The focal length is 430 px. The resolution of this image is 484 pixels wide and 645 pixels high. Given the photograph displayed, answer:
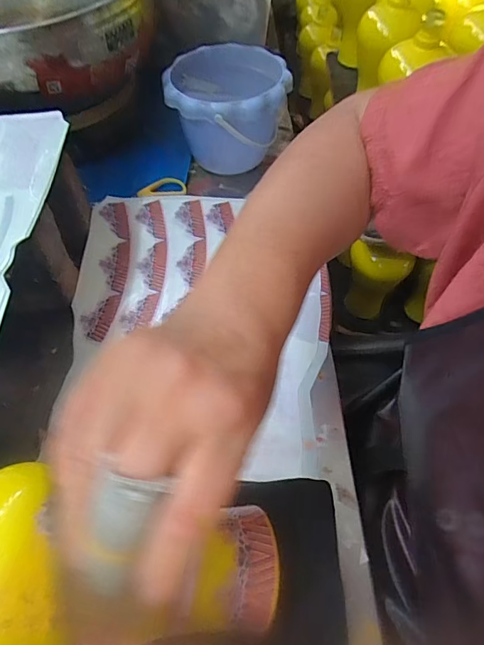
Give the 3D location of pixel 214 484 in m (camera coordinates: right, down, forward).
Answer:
(-0.010, 0.058, 0.151)

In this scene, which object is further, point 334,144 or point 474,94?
point 334,144

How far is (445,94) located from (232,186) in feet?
1.228

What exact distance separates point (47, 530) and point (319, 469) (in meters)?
0.241

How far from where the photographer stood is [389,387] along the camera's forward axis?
1.596 ft

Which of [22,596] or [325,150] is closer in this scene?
[22,596]

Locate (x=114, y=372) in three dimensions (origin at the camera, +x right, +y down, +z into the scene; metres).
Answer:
(-0.052, 0.020, 0.172)

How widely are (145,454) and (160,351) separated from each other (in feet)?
0.136

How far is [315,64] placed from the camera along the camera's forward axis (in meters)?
1.211

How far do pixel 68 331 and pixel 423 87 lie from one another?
38.1 centimetres

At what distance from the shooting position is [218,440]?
0.156 metres

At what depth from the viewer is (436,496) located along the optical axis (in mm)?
259

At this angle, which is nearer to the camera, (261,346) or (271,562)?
(261,346)

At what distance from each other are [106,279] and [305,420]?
0.278 m

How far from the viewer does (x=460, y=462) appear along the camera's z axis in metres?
0.242

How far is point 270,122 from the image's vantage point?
0.547 m

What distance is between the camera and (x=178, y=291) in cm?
48.8

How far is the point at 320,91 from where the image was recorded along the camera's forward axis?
1111 mm

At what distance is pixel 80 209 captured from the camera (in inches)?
19.14

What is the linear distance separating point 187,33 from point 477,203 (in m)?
0.689

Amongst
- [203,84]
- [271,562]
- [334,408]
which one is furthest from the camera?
[203,84]

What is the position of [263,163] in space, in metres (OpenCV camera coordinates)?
(0.031, -0.232, 0.635)

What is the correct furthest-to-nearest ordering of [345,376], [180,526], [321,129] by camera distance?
[345,376], [321,129], [180,526]
